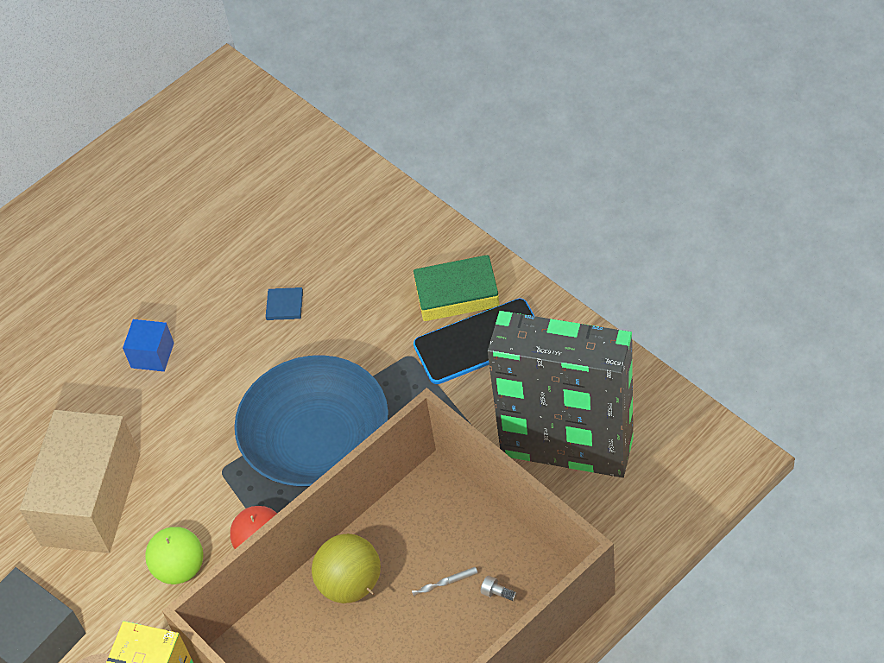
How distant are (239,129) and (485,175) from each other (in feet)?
3.247

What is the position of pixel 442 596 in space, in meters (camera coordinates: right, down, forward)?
(0.001, 0.307, 2.032)

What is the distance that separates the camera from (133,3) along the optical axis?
7.915 ft

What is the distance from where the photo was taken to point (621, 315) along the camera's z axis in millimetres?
3188

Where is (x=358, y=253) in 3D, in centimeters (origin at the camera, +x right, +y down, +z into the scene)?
(-11.1, -10.4, 234.4)

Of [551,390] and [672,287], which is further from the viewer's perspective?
[672,287]

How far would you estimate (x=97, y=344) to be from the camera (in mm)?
2297

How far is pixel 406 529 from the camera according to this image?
208.8cm

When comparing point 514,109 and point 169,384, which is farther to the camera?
point 514,109

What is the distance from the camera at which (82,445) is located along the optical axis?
2.098 m

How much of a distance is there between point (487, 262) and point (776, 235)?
1.138m

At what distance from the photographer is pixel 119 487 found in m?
2.126

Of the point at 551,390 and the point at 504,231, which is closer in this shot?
the point at 551,390

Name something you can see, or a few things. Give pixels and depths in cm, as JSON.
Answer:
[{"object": "phone", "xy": [462, 344], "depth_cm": 223.0}, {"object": "tile", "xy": [284, 304], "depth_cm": 229.6}]

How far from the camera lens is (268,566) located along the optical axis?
201.7 cm

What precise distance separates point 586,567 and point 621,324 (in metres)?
1.310

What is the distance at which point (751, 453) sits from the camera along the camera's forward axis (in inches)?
83.02

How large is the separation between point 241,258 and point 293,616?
1.789ft
